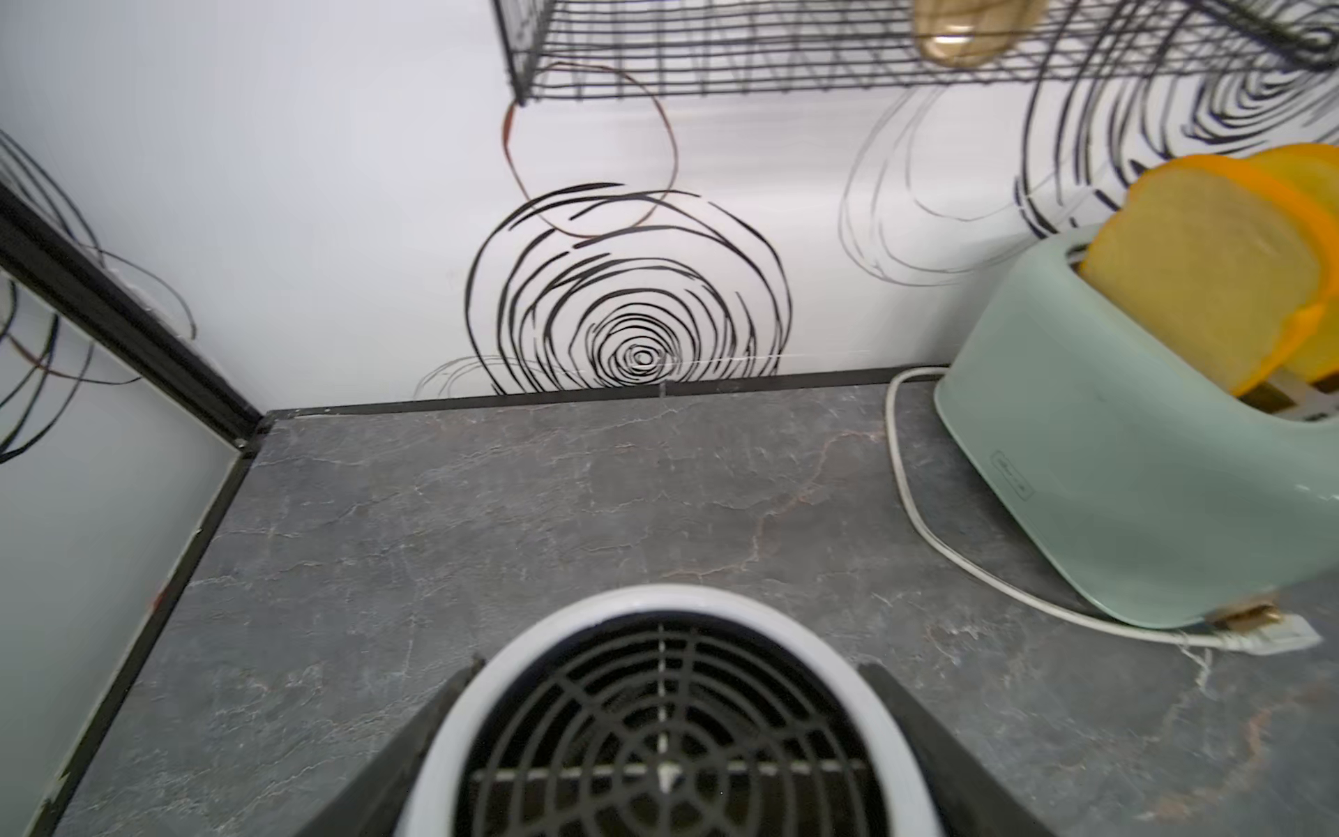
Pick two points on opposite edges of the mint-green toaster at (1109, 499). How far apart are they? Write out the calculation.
True size ≈ 15.0 cm
Edge pixels: (1056, 567), (1205, 378)
Size in pixels = √((1205 − 1056)² + (567 − 378)²) = 241 px
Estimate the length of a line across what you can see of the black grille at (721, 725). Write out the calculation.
True size ≈ 5.4 cm
Edge pixels: (485, 725), (851, 725)
Size in pixels = 851 − 485 = 366 px
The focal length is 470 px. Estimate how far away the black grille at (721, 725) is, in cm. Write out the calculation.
Distance = focal length × true size / size in pixels = 470 × 5.4 / 366 = 6.9 cm
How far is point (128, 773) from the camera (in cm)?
31.1
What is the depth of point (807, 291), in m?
0.442
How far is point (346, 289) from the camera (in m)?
0.410
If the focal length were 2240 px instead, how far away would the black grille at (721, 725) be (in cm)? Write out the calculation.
Distance = focal length × true size / size in pixels = 2240 × 5.4 / 366 = 33.0 cm
